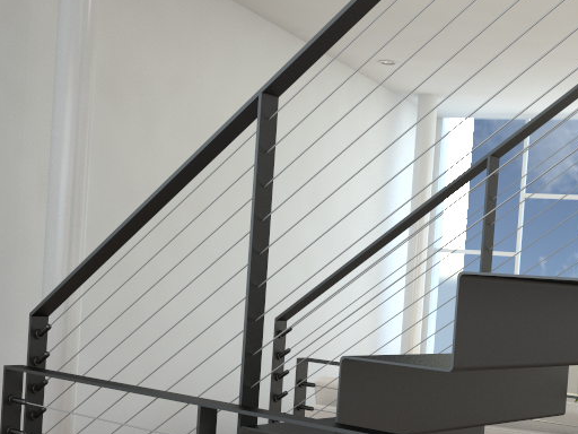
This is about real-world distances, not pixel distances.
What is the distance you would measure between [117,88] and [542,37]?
2.45 meters

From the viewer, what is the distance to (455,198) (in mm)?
8498

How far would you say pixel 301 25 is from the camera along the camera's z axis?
5.88m

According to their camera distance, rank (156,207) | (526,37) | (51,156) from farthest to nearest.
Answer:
(526,37), (51,156), (156,207)

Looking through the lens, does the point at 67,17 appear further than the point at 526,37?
No

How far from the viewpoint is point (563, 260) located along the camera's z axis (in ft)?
26.4

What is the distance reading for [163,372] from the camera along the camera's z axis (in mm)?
4992

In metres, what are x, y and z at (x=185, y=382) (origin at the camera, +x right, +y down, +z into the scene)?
(-0.53, 0.85, 5.18)

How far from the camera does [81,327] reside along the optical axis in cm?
443

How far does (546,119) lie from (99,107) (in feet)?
8.00

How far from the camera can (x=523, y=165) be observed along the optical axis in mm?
8233

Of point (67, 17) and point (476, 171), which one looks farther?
point (67, 17)

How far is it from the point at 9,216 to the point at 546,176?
5.24m

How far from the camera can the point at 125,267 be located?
4705 mm

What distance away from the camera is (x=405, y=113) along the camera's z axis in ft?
25.9

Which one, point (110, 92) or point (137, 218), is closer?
point (137, 218)

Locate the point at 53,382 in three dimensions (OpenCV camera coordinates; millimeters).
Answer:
(-883, 624, 3811)

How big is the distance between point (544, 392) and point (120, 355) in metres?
2.69

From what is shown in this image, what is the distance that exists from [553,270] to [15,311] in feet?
16.9

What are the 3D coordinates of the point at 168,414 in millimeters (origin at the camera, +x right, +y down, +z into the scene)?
(-606, 993, 5044)

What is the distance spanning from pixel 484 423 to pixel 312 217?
429cm

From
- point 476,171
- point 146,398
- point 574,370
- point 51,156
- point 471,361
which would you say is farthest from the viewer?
point 574,370

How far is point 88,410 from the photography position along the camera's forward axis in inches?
176
